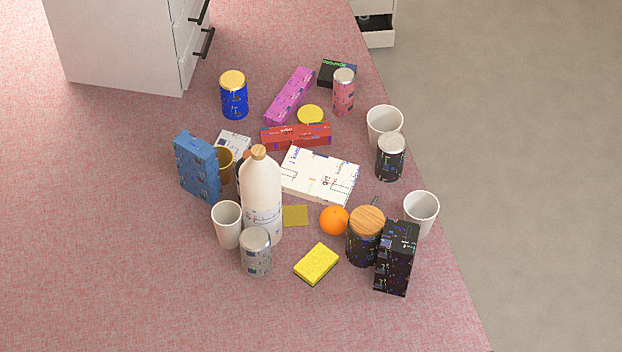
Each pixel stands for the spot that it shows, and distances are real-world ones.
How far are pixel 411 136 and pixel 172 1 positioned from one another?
1.19 meters

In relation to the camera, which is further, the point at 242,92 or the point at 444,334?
the point at 242,92

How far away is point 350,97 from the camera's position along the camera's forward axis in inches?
87.00

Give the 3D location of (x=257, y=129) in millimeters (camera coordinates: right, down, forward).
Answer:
(-133, -115, 2246)

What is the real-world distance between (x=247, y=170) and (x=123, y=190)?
426 mm

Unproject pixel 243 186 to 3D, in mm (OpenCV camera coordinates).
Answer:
(-140, 22, 1875)

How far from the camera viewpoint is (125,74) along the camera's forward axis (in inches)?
89.22

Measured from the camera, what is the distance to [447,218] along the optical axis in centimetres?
282.5

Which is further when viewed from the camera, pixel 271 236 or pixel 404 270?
pixel 271 236

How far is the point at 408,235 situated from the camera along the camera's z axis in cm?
185.7

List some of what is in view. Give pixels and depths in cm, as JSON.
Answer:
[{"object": "cup", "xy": [421, 210], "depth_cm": 206.9}]

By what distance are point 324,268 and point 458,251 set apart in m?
0.87

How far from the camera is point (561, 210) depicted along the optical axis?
2.85 m

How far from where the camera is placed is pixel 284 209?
2.11 metres

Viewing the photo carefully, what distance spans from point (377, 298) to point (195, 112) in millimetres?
676

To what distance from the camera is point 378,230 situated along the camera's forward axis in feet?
6.27

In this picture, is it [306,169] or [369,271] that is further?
[306,169]

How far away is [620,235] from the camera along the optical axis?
9.171ft
